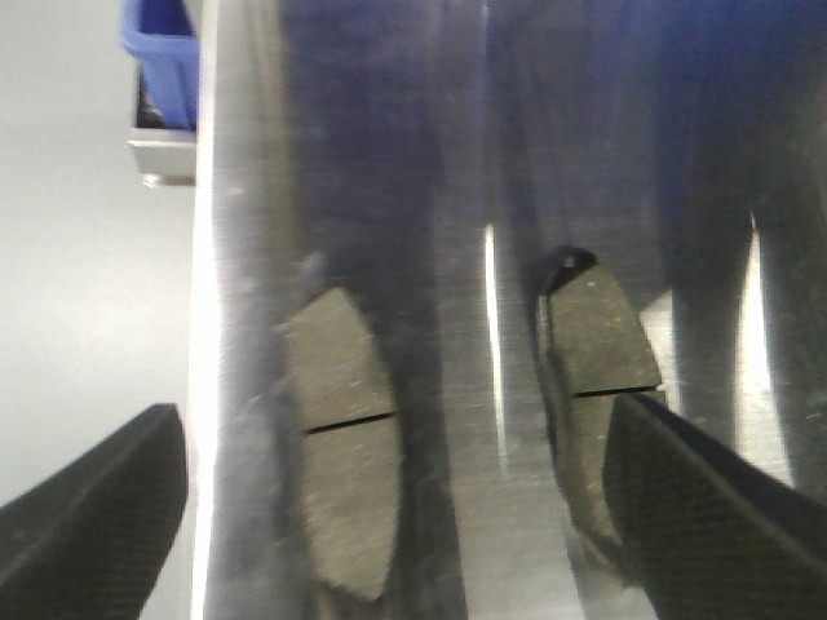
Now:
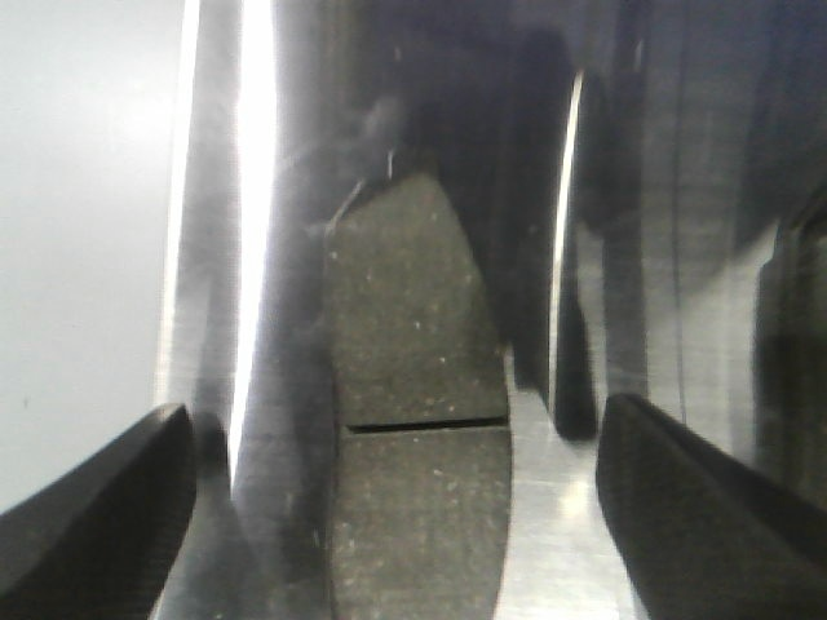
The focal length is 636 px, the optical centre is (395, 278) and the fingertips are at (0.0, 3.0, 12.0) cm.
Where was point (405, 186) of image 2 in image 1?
[326, 294]
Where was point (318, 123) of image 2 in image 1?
[275, 270]
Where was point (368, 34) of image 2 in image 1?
[301, 221]
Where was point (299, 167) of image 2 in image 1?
[267, 295]
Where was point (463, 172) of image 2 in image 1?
[360, 285]
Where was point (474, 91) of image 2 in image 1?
[364, 243]
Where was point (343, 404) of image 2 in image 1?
[301, 416]
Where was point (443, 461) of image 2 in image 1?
[359, 441]
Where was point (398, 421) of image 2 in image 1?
[332, 422]
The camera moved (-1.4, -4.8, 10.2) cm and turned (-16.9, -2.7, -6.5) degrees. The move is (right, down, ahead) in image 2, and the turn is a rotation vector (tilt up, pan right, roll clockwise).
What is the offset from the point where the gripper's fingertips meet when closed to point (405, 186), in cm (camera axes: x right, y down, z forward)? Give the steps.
In image 1: (326, 294)
Lens distortion: small
Without the rotation = (326, 294) rotated by (16.9, 2.7, 6.5) degrees = (364, 96)
Parallax in y = 96 - 186 = -90 px
Pixels from centre = 96 - 278 = -182 px
Depth = (focal length * move down - pixels from centre * move ahead) / parallax = (636 * (-4.8) - (-182) * 10.2) / (-90) = (-3052.8 - (-1856.4)) / (-90) = -1196.4 / (-90) = 13.3 cm
Right of the camera = (x - centre x) * depth / focal length = (405 - 395) * 13.3 / 636 = 0.2 cm
Down from the camera = (y - centre y) * depth / focal length = (186 - 278) * 13.3 / 636 = -1.9 cm
From the fingertips = (right, down, depth) - fingertips = (0.2, -1.9, 13.3) - (0.0, 3.0, 12.0) = (0.2, -4.9, 1.3) cm
If I closed now, would that point be between the fingertips? no
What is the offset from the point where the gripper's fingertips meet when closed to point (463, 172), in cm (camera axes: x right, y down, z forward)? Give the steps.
In image 1: (360, 285)
Lens distortion: small
Without the rotation = (360, 285) rotated by (16.9, 2.7, 6.5) degrees = (400, 90)
Parallax in y = 90 - 172 = -82 px
Pixels from centre = 90 - 278 = -188 px
Depth = (focal length * move down - pixels from centre * move ahead) / parallax = (636 * (-4.8) - (-188) * 10.2) / (-82) = (-3052.8 - (-1917.6)) / (-82) = -1135.2 / (-82) = 13.8 cm
Right of the camera = (x - centre x) * depth / focal length = (463 - 395) * 13.8 / 636 = 1.5 cm
Down from the camera = (y - centre y) * depth / focal length = (172 - 278) * 13.8 / 636 = -2.3 cm
From the fingertips = (right, down, depth) - fingertips = (1.5, -2.3, 13.8) - (0.0, 3.0, 12.0) = (1.5, -5.3, 1.8) cm
If I closed now, would that point be between the fingertips? no
